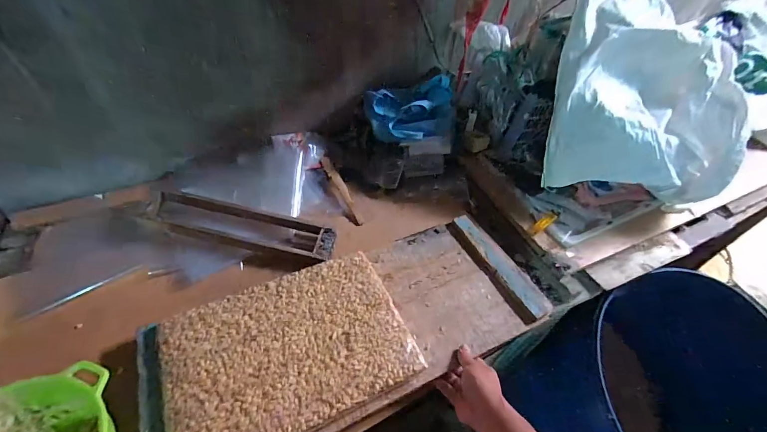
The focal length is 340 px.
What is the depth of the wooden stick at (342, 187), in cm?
86.9
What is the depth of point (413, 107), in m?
0.846
